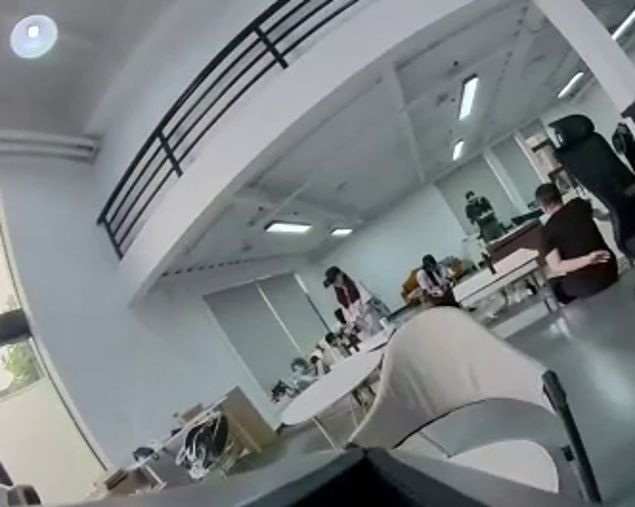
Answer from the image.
How far into the scene is pixel (132, 421), counting from the camera? [m] Leave out the unit.
Answer: 2.71
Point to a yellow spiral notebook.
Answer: Not in view
What's the distance between pixel (119, 175) and the chair at (458, 370)? [m] Leave out the unit.
Answer: 4.33
How far are pixel (429, 274) and pixel (326, 106) from each other? [m] Leave out the unit.
Answer: 2.59
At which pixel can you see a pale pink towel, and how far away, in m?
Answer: Not in the image
